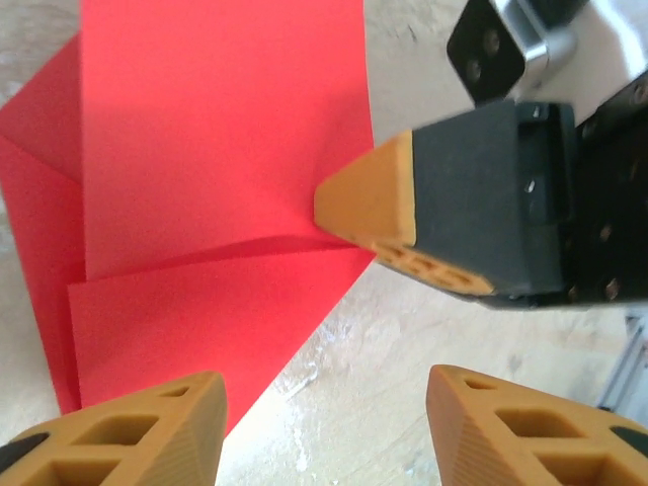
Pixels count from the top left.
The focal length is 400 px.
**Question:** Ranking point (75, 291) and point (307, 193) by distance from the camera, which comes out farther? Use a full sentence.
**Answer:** Looking at point (75, 291) and point (307, 193), the one further back is point (307, 193).

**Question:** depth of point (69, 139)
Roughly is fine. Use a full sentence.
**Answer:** The camera sees point (69, 139) at a depth of 121 mm.

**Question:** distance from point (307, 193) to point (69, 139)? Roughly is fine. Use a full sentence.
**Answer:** The direct distance between point (307, 193) and point (69, 139) works out to 77 mm.

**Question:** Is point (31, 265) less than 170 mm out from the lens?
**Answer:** yes

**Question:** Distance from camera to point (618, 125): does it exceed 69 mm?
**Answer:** yes

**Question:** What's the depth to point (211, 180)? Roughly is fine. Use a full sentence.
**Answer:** In this image, the depth of point (211, 180) is roughly 128 mm.

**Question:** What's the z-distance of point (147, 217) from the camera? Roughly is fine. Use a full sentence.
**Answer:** Seen from the camera, point (147, 217) lies at a depth of 119 mm.

